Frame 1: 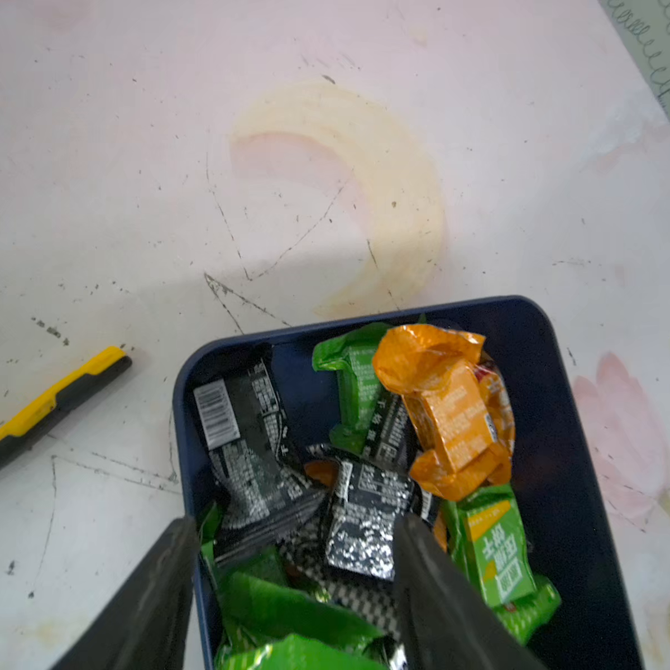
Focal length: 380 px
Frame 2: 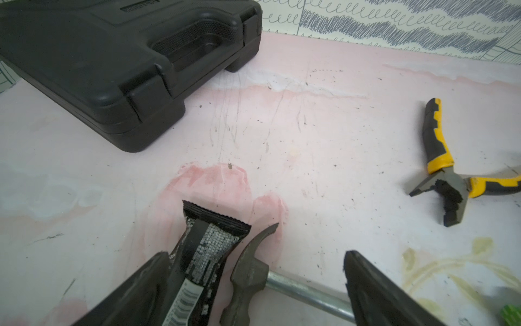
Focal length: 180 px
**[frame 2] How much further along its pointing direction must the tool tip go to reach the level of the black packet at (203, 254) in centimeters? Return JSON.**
{"estimate_cm": 1.6}

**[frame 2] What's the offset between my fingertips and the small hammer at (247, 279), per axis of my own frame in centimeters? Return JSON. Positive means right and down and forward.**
{"right_cm": -0.6, "down_cm": 2.8, "forward_cm": 0.9}

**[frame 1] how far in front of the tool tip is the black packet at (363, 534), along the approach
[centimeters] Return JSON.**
{"estimate_cm": 4.3}

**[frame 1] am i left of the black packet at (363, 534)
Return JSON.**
{"estimate": true}

